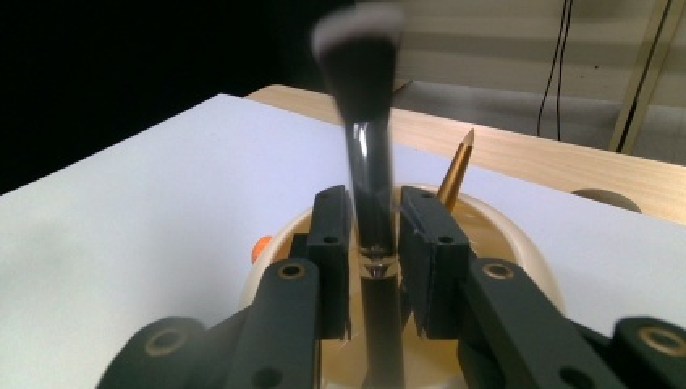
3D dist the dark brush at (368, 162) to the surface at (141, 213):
32.5 cm
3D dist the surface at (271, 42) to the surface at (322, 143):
76.3 cm
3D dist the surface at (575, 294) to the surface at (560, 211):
7.1 cm
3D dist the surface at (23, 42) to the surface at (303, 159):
60.4 cm
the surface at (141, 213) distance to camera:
34.1 cm
